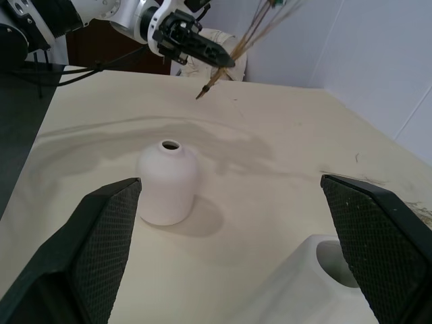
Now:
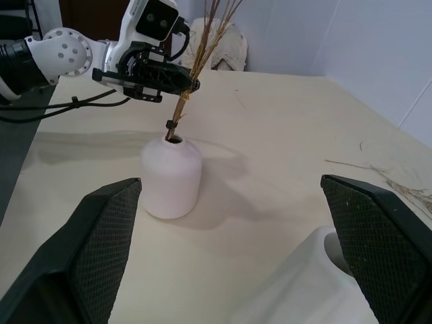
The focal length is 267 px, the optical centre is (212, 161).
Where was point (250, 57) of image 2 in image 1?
[249, 69]
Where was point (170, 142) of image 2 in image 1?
[167, 148]
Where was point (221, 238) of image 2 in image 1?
[215, 246]
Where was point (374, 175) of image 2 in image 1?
hidden
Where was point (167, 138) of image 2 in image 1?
[164, 144]
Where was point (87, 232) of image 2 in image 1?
on the gripper
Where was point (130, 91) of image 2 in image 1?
moved
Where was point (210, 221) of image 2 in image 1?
[204, 228]
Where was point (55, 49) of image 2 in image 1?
moved
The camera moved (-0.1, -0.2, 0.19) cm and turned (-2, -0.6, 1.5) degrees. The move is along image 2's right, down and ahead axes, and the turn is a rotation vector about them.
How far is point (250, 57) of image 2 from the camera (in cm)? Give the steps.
Same point in image 1: (249, 69)
Lens distortion: small
Without the rotation = (249, 69) rotated by (2, 0.6, -1.5) degrees = (250, 57)
Disparity in x = 250 - 250 = 0 px, too small to triangulate
Estimated depth ≈ 123.6 cm
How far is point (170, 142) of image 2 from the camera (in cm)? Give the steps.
Same point in image 1: (167, 148)
Lens distortion: small
Without the rotation = (167, 148) rotated by (2, 0.6, -1.5) degrees = (169, 140)
Disparity in y = 140 - 142 = -2 px, too small to triangulate
Estimated depth ≈ 29.1 cm
